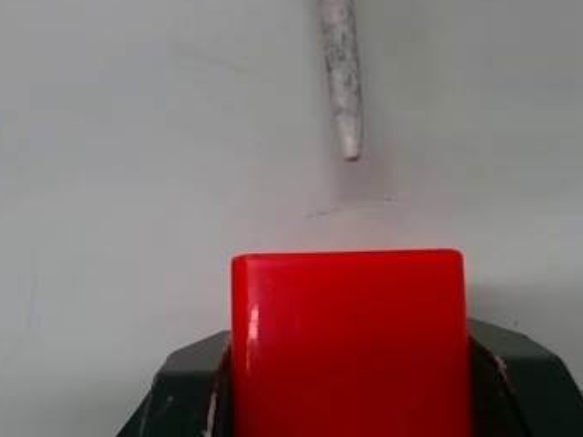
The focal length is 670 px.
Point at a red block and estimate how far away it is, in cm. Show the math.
Pixel: (349, 352)
Edges: (233, 376), (468, 370)
Apparent size = sqrt((468 - 233)^2 + (376 - 370)^2) = 235 px
True size: about 2.9 cm
Distance from the camera = focal length * true size / apparent size = 670 * 2.9 / 235 = 8.3 cm
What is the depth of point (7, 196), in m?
0.11
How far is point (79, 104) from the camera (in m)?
0.11
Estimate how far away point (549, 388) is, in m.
0.07
